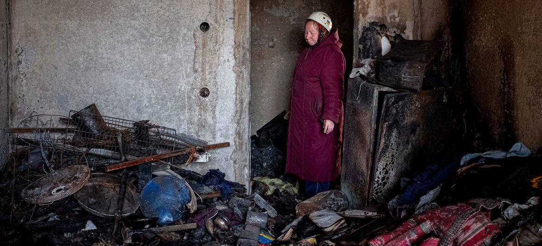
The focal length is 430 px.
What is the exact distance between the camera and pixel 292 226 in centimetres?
420

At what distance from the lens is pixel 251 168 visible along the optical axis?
5621mm

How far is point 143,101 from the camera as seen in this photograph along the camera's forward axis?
181 inches

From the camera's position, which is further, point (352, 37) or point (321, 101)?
point (352, 37)

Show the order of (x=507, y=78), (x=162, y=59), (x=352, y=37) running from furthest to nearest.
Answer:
(x=352, y=37)
(x=162, y=59)
(x=507, y=78)

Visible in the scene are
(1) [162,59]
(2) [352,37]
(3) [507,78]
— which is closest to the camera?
(3) [507,78]

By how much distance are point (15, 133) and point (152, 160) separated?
5.11 ft

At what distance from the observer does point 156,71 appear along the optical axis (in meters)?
4.57

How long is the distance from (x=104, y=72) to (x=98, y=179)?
3.97ft

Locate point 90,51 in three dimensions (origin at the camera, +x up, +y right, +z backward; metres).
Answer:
(0.74, -1.89, -4.45)

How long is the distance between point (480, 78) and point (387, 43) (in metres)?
0.99

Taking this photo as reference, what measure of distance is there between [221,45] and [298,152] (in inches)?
57.6

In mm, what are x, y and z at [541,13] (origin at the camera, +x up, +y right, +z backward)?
(842, 2081, -3279)

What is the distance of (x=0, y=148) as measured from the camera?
4199 mm

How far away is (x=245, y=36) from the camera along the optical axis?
4625mm

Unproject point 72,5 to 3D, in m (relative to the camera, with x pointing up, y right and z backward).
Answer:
(1.20, -2.03, -4.38)

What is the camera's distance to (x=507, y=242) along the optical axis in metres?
2.76

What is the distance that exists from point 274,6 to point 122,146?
9.73 feet

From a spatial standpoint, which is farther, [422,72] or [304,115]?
[304,115]

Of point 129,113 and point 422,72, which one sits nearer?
point 422,72

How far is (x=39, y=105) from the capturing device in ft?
14.6

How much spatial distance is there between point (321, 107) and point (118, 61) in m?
2.21

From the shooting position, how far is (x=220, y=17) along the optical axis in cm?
458
